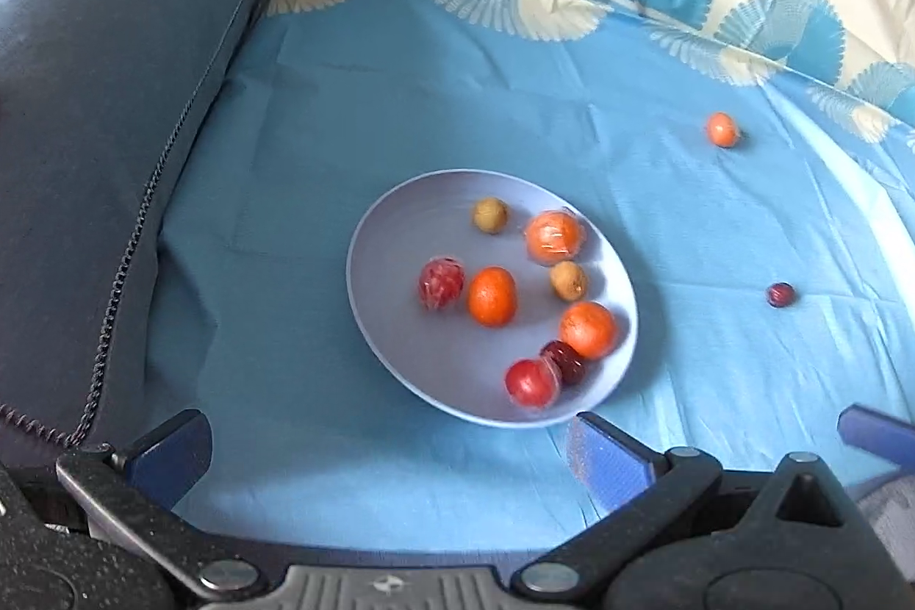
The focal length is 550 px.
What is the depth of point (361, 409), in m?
0.308
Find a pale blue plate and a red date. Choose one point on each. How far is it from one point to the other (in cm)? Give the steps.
Pale blue plate: at (408, 233), depth ≈ 37.4 cm
Red date: at (780, 295), depth ≈ 39.1 cm
Gap across the image ≈ 33.0 cm
Depth gap = 39.1 − 37.4 = 1.7 cm
Distance = √(gap across the image² + depth gap²) = √(33.0² + 1.7²) = 33.0 cm
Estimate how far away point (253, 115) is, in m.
0.443
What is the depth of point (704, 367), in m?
0.358
